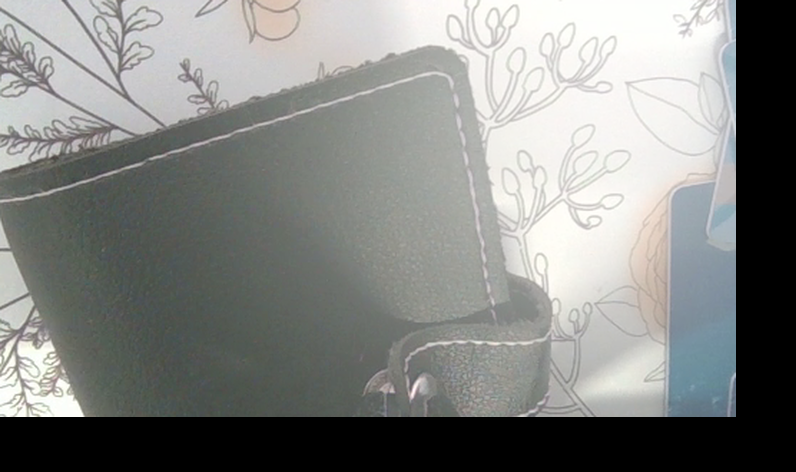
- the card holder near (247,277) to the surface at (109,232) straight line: 0.8 inches
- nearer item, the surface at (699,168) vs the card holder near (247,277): the card holder near (247,277)
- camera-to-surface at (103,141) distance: 4.1 inches
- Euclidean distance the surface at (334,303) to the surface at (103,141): 1.8 inches
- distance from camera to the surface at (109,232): 3.6 inches
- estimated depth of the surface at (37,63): 3.9 inches
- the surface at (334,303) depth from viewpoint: 4.0 inches
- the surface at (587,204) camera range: 4.9 inches
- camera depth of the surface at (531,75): 4.6 inches
